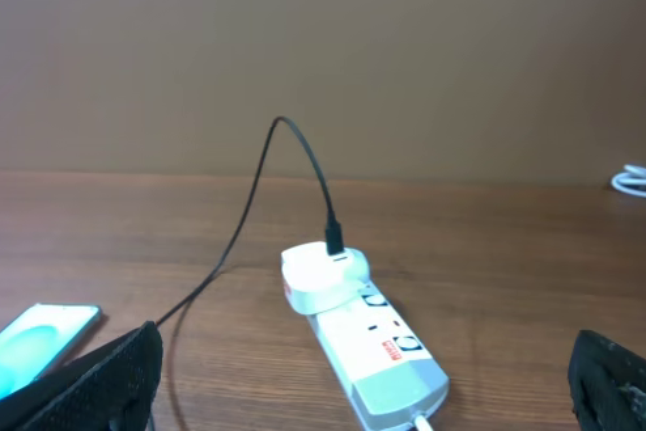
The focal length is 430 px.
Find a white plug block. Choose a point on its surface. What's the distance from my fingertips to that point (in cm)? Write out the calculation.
Where the fingertips would meet: pixel (365, 349), depth ≈ 9.5 cm
White plug block: pixel (324, 279), depth ≈ 33.6 cm
Forward = object depth − fingertip depth = 33.6 − 9.5 = 24.1 cm
Right of the fingertips ≈ -3.2 cm
Down from the fingertips ≈ 3.3 cm
Distance = √(forward² + right² + down²) = √(24.1² + (-3.2)² + 3.3²) = 24.5 cm
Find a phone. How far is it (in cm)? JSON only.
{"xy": [28, 347], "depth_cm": 33.2}
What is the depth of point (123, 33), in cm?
58.5
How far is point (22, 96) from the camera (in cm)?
63.7
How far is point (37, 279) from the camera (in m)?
0.424
